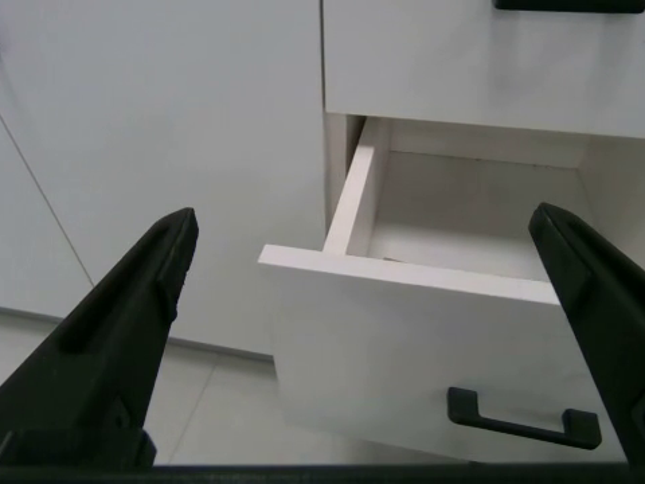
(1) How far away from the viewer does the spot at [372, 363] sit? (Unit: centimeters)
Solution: Its depth is about 32.4 centimeters.
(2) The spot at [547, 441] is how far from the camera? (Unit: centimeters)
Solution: 31.8 centimeters or so.
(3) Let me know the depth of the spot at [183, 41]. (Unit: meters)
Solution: I'd estimate 0.410 meters.
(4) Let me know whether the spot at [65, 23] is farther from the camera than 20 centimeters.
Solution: Yes.
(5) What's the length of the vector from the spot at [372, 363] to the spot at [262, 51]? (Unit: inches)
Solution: I get 11.3 inches.
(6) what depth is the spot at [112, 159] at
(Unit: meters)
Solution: 0.519 meters from the camera.
